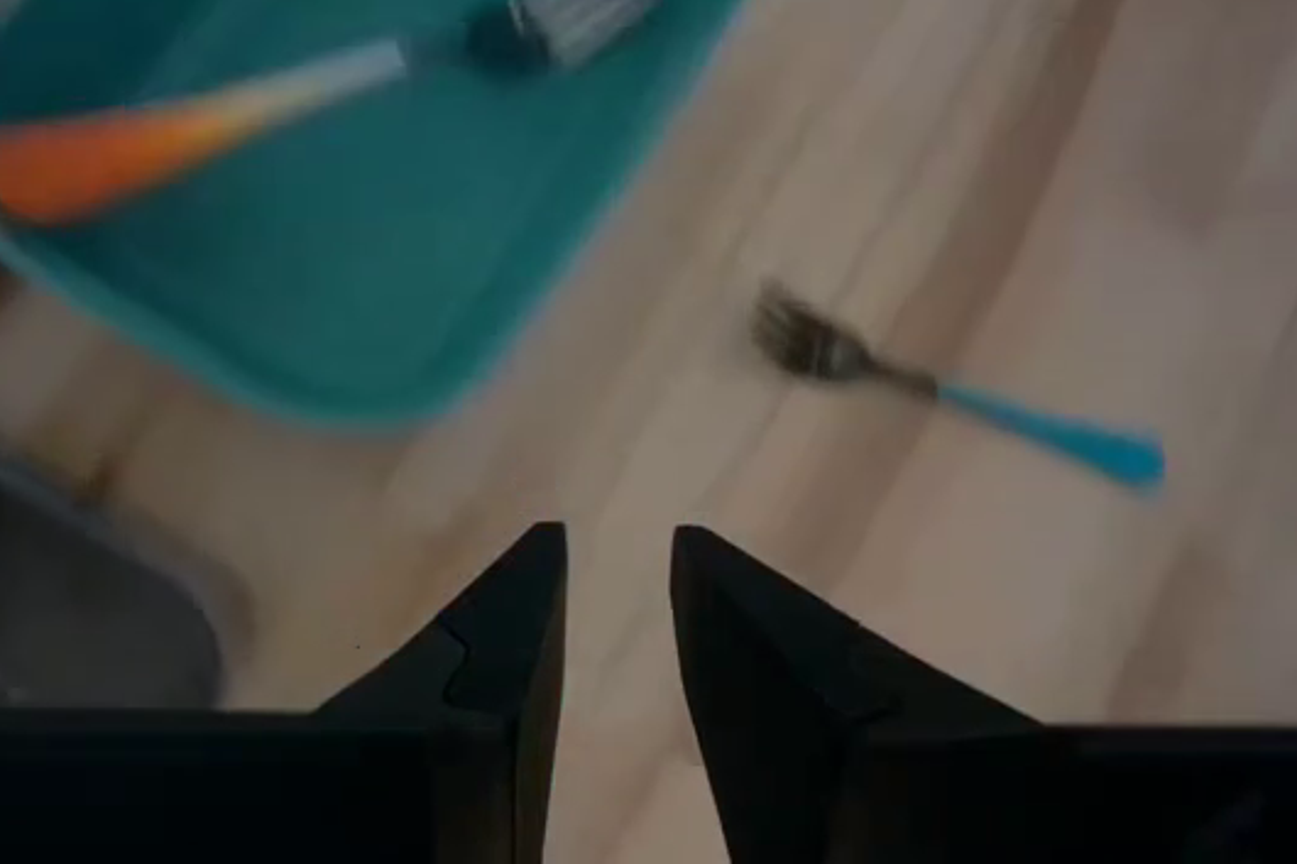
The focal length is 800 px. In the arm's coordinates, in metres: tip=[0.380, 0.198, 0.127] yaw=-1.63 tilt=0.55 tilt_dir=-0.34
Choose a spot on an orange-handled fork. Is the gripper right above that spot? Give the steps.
Orange-handled fork: at (189, 130)
Where the gripper would land: (522, 573)
Gap right in the image ≈ -0.091 m
Gap up in the image ≈ 0.110 m
Image right, in the arm's axes = (cos(yaw), sin(yaw)) = (cos(-1.63), sin(-1.63)) = (-0.059, -0.998)
Image up, in the arm's axes = (-sin(yaw), cos(yaw)) = (0.998, -0.059)
Move = gap right · image right + gap up · image up = -0.091 · (-0.059, -0.998) + 0.110 · (0.998, -0.059) = (0.115, 0.084) m
Goal = tip + move = (0.380, 0.198) + (0.115, 0.084) = (0.495, 0.282) m
Distance to move = √(0.115² + 0.084²) = 0.142 m
Lined up (within 0.02 m)? 0.142 ≥ 0.02, so no
